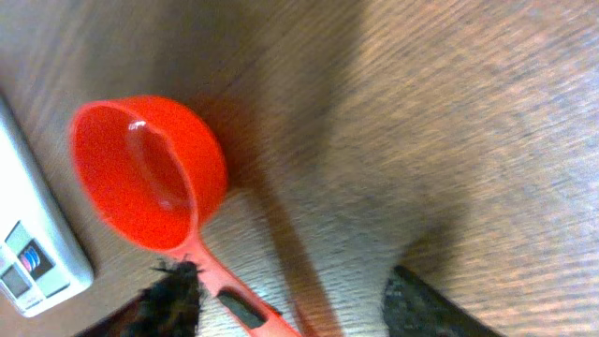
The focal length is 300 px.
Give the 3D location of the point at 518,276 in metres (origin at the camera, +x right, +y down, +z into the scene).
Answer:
(0.059, 0.029, 0.080)

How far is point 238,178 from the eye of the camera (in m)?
0.121

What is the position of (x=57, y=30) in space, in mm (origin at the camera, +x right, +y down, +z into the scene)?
(-129, -74, 162)

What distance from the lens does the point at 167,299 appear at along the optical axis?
0.072 metres

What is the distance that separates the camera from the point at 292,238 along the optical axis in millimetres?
116

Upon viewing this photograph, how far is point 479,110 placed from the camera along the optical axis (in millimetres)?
75

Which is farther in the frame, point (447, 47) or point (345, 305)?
point (345, 305)

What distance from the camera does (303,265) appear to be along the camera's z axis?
0.381ft

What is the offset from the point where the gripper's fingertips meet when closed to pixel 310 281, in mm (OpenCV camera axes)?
(5, 9, 22)

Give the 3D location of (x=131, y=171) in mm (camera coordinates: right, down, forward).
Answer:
(-70, 2, 129)

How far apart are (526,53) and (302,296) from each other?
4.15 inches

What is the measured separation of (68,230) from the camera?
212mm

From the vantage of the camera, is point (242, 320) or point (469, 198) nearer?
point (469, 198)

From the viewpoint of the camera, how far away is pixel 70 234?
0.692 ft

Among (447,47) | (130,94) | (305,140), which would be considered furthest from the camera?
(130,94)

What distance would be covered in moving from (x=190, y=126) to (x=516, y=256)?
0.344 ft

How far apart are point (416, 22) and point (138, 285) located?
0.672 ft

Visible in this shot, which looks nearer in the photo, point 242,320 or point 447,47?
point 447,47

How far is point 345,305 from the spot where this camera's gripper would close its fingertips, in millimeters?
29

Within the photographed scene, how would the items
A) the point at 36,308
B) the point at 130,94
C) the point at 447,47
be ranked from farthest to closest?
the point at 36,308 > the point at 130,94 > the point at 447,47

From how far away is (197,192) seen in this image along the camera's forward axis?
0.323 feet

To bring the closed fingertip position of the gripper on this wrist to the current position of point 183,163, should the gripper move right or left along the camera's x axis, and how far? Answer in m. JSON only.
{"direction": "left", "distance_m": 0.035}

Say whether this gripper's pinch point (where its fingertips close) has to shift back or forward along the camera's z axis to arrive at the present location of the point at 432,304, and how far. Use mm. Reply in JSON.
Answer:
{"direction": "back", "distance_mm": 27}

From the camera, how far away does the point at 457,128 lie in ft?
0.258

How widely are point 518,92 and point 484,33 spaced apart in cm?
1.6

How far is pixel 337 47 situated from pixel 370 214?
5.2cm
